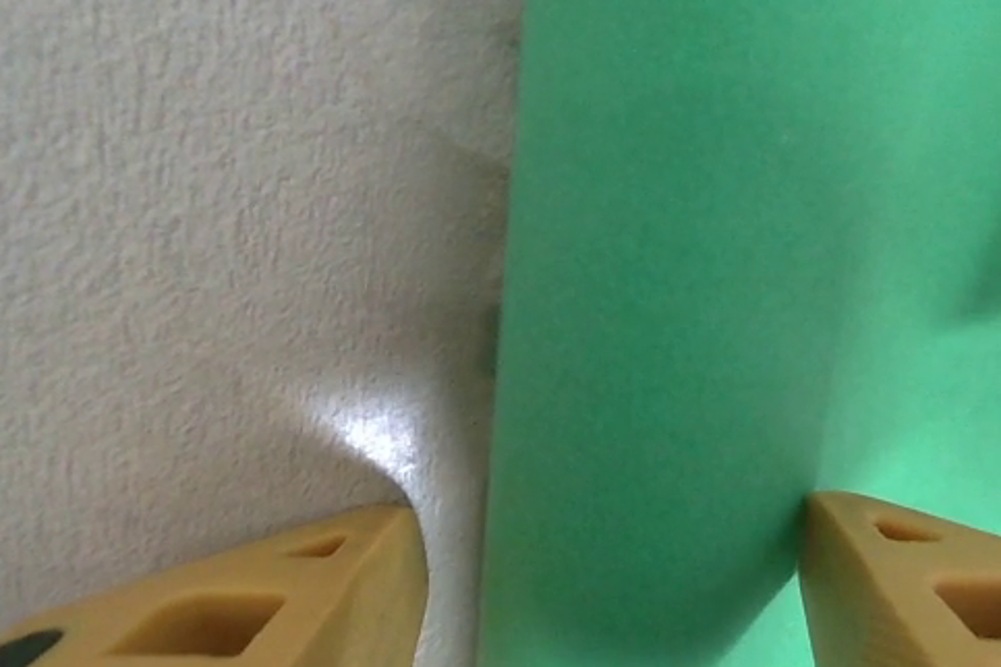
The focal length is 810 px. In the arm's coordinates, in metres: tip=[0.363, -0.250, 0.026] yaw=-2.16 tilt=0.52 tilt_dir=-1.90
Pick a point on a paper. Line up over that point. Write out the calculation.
Paper: pixel (809, 160)
Spot straight below the gripper: (601, 531)
Gap right in the image ~ 0.017 m
Gap up in the image ~ 0.044 m
Image right, in the arm's axes = (cos(yaw), sin(yaw)) = (cos(-2.16), sin(-2.16)) = (-0.556, -0.831)
Image up, in the arm's axes = (-sin(yaw), cos(yaw)) = (0.831, -0.556)
Move = gap right * image right + gap up * image up = 0.017 * (-0.556, -0.831) + 0.044 * (0.831, -0.556) = (0.027, -0.039) m
Target = tip + move = (0.363, -0.250) + (0.027, -0.039) = (0.390, -0.289) m
Length of the move = sqrt(0.027**2 + (-0.039)**2) = 0.047 m
Lined up before moving (within 0.02 m)? 0.047 >= 0.02, so no
